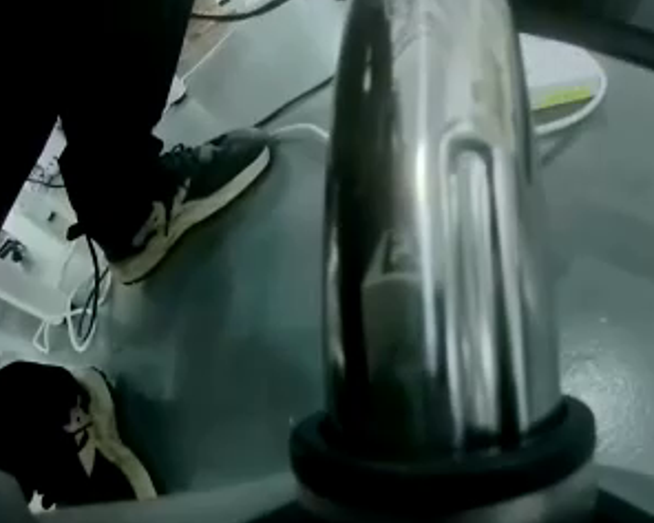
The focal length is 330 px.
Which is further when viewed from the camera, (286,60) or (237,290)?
(286,60)

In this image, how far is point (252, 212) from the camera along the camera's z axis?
0.463 m

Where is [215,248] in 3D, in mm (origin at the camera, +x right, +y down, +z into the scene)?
(-150, -18, 474)

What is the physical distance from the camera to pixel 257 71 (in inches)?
32.13

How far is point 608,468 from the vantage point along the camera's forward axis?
131mm

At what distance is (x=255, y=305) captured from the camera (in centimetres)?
37.5

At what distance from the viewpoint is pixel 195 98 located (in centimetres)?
100.7

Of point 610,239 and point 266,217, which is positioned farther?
point 266,217

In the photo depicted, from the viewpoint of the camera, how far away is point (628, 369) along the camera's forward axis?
0.486 ft

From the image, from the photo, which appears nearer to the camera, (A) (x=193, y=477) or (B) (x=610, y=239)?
(B) (x=610, y=239)

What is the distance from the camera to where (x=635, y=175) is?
7.87 inches

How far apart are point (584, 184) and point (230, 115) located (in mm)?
704

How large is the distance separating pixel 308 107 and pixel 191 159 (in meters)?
0.198

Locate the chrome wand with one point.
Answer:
(436, 155)

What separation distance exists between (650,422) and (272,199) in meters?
0.457

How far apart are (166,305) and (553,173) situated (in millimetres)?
500

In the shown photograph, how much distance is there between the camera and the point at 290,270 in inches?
14.51

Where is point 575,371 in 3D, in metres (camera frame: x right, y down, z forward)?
(0.158, 0.075, 0.169)
